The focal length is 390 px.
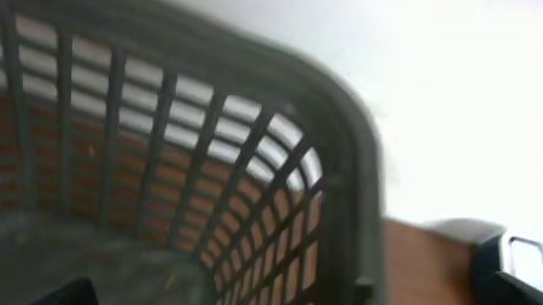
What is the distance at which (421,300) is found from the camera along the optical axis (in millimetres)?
520

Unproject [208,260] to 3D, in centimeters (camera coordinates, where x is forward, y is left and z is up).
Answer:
(41.3, 6.6, -11.4)

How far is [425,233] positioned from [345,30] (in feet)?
1.21

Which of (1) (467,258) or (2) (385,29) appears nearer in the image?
(2) (385,29)

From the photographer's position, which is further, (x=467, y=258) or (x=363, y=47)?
(x=467, y=258)

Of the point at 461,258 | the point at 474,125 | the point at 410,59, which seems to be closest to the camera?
the point at 410,59

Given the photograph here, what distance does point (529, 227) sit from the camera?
0.58 meters

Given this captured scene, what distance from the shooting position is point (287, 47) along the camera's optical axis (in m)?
0.41

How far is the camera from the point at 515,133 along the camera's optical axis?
1.505 ft

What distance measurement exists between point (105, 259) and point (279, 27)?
0.29m

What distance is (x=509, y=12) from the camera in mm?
358

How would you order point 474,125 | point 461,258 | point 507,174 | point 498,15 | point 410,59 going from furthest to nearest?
point 461,258 → point 507,174 → point 474,125 → point 410,59 → point 498,15

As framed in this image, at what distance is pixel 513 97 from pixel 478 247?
0.30 metres

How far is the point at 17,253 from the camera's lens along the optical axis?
371mm

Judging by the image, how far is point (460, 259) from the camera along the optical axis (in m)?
0.59

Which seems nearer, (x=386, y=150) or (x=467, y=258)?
(x=386, y=150)

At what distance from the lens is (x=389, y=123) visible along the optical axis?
47.0cm

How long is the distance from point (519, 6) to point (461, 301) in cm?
40.0

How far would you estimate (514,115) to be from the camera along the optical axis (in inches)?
17.32

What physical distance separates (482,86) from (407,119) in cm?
8.9

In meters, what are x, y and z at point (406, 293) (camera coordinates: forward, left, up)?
(0.518, -0.183, -0.192)

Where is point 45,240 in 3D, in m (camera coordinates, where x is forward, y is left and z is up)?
(0.386, 0.217, -0.085)

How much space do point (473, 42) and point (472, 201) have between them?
26.7 cm
